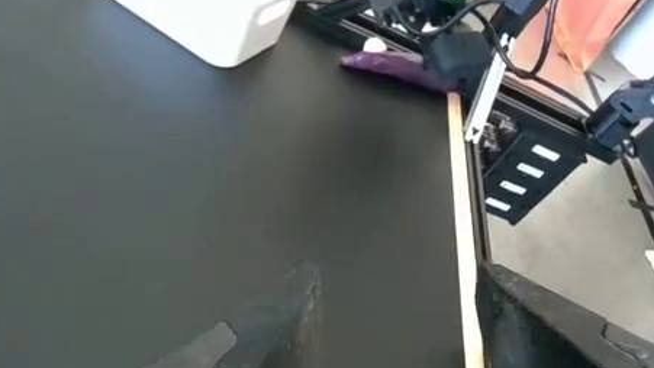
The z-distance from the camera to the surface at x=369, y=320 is 37.1 cm.
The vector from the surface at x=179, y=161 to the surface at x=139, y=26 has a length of 19.5 cm.
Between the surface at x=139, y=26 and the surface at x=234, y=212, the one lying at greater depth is the surface at x=139, y=26.
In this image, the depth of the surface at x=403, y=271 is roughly 42.1 cm.
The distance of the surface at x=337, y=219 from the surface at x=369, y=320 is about 10.3 cm.
